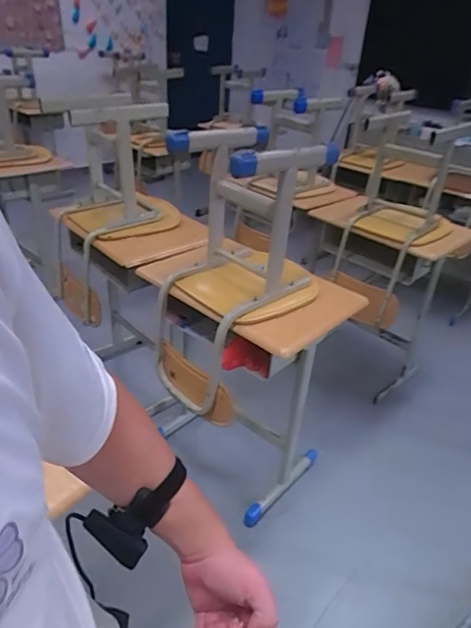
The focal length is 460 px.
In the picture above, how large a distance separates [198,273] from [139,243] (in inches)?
15.06

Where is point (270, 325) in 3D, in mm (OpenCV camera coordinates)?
(92, 29, 1201)

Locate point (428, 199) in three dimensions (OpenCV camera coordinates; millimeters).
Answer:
(1112, -657, 2633)

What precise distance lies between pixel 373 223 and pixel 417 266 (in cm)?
25.5

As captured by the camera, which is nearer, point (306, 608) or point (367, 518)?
point (306, 608)

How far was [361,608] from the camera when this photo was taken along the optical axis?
139.8 centimetres

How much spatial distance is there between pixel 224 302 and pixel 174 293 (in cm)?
15.8

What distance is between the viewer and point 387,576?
1486 mm

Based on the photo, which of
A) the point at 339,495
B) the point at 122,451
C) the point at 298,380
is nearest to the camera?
the point at 122,451

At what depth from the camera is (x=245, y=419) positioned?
1688 mm

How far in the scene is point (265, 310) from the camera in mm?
1250

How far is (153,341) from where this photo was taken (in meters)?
2.143

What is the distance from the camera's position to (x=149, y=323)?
214.1 cm

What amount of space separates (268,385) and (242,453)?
0.295 metres

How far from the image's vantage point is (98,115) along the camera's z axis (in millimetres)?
1573

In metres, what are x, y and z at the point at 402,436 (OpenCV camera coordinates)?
(0.704, 0.519, 1.947)

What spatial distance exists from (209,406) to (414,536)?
891 mm

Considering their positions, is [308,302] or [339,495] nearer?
[308,302]

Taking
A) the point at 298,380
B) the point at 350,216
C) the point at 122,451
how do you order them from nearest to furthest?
the point at 122,451, the point at 298,380, the point at 350,216

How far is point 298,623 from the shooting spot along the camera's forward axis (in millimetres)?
1353

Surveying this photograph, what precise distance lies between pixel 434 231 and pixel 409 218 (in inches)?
8.13

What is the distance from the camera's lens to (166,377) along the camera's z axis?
4.824 feet

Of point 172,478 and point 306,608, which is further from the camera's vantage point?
point 306,608
